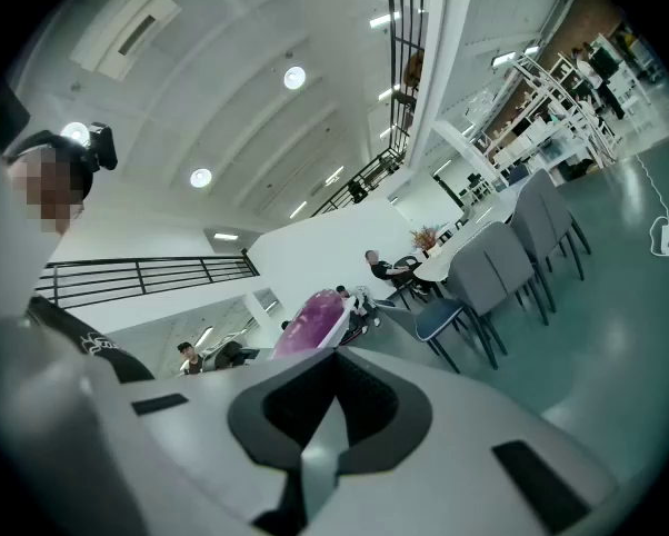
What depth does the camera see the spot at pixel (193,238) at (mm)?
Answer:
about 4014 millimetres
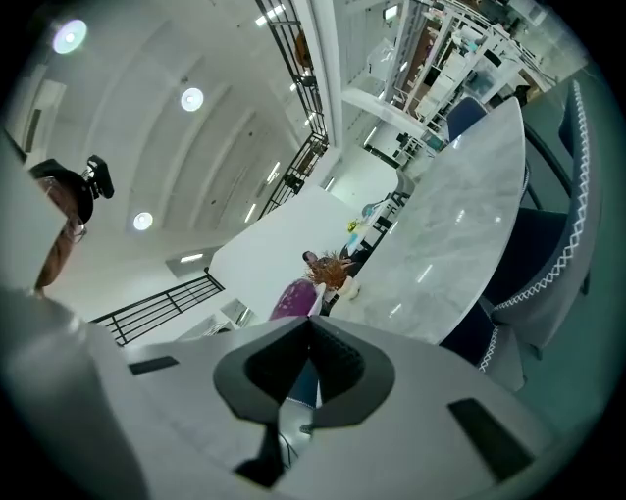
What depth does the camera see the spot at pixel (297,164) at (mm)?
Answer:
about 5290 millimetres
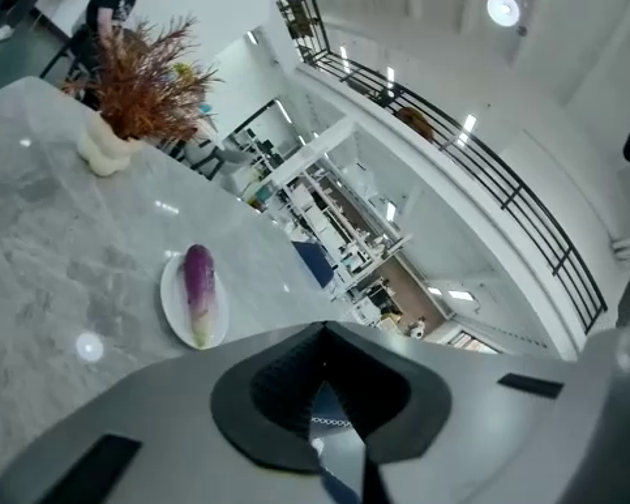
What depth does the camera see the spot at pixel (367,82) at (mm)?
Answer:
about 3569 millimetres
